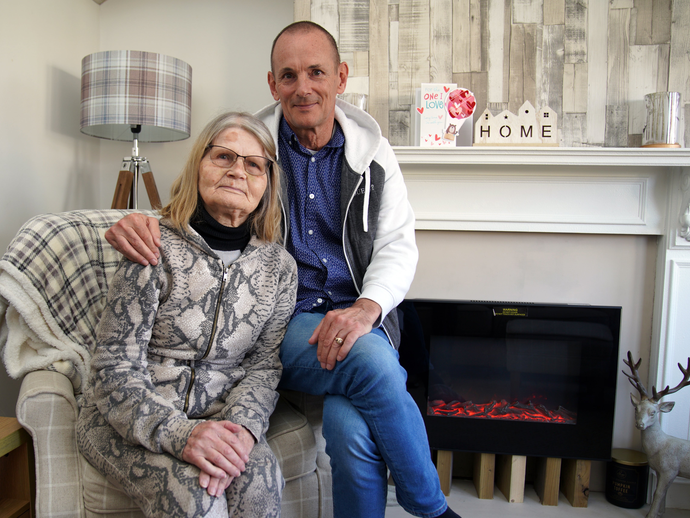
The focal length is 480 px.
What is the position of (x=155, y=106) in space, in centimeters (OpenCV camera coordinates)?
(-76, -61, 189)

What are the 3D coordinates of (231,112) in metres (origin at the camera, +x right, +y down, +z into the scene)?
(-0.29, -0.37, 1.21)

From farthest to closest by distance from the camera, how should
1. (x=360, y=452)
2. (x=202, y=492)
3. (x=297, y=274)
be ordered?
(x=297, y=274) > (x=360, y=452) > (x=202, y=492)

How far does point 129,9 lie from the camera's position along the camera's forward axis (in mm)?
2344

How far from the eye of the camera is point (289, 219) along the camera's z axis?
1.42 metres

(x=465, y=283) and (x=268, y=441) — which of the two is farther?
(x=465, y=283)

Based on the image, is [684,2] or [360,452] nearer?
[360,452]

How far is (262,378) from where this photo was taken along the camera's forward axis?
3.74ft

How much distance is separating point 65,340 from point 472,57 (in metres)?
1.77

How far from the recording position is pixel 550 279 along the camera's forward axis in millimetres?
1942

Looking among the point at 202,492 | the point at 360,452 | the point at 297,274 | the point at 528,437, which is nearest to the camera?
the point at 202,492

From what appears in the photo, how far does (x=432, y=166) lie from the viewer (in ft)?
6.28

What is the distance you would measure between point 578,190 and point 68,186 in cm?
221

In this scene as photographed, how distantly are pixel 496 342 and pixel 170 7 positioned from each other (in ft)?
7.09

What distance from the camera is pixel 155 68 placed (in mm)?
1878

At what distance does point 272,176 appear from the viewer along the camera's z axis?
127 centimetres

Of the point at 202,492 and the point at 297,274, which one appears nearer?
the point at 202,492

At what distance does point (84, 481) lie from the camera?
99 centimetres

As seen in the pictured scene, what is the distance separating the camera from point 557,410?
73.0 inches

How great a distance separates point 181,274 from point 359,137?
752 millimetres

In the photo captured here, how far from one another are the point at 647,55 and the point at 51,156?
2497mm

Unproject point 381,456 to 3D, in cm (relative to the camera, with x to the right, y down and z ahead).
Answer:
(8, 45, 109)

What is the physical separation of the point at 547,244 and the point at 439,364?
647mm
